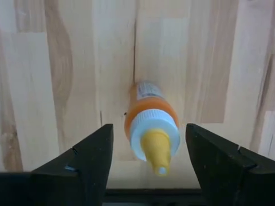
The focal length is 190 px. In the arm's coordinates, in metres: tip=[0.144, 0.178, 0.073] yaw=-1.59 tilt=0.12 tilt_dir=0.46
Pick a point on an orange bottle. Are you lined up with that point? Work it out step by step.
Orange bottle: at (148, 123)
Spot straight below the gripper: (154, 133)
Error right in the picture ~ -0.003 m
Error up in the picture ~ 0.010 m
Picture right, in the arm's axes = (cos(yaw), sin(yaw)) = (cos(-1.59), sin(-1.59)) = (-0.019, -1.000)
Picture up, in the arm's axes = (-sin(yaw), cos(yaw)) = (1.000, -0.019)
Move = error right * picture right + error up * picture up = -0.003 * (-0.019, -1.000) + 0.010 * (1.000, -0.019) = (0.010, 0.003) m
Goal = tip + move = (0.144, 0.178) + (0.010, 0.003) = (0.154, 0.181) m
Length of the move = sqrt(0.010**2 + 0.003**2) = 0.010 m
Lined up (within 0.02 m)? 0.010 < 0.02, so yes
